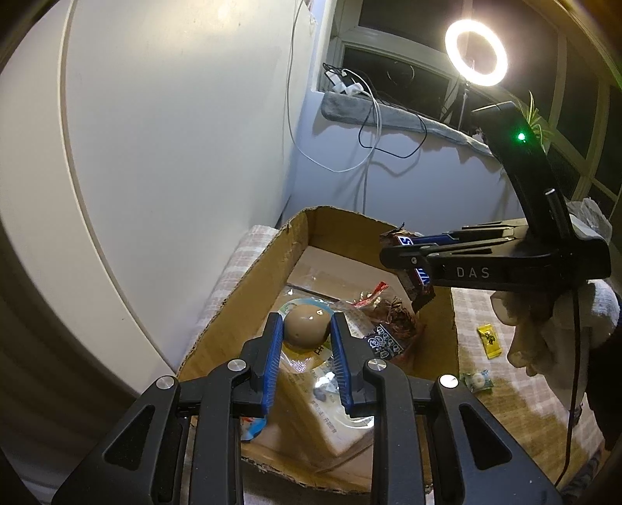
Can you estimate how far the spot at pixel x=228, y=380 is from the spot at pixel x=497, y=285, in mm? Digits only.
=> 125
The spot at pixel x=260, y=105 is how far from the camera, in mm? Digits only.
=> 258
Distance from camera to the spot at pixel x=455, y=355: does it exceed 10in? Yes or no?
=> No
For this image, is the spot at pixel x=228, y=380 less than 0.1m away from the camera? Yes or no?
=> Yes
